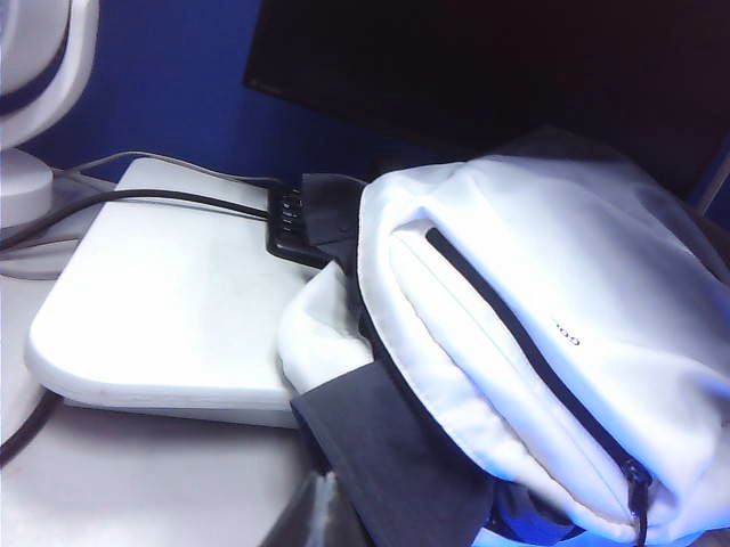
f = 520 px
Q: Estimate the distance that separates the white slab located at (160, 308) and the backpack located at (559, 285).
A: 260mm.
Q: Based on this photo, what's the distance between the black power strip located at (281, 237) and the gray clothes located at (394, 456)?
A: 290mm.
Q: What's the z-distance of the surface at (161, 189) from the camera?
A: 529mm.
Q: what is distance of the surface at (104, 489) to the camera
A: 278mm.
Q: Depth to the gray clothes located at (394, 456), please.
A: 272mm.
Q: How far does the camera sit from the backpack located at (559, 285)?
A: 304mm.
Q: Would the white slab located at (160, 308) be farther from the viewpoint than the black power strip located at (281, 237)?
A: No.
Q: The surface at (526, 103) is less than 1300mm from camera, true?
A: Yes.
